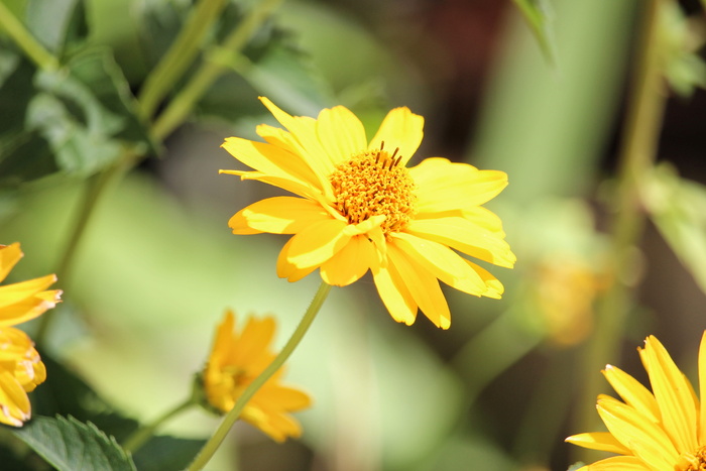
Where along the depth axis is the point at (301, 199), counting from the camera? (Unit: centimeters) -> approx. 27 cm
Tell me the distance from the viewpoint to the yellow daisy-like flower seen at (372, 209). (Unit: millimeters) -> approx. 277 mm
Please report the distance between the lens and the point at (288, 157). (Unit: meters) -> approx. 0.27 m
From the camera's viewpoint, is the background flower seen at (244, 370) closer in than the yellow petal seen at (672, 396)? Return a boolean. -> false
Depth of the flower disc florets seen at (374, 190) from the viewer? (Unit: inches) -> approx. 11 in
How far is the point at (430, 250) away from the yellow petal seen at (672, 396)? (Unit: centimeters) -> approx. 6 cm
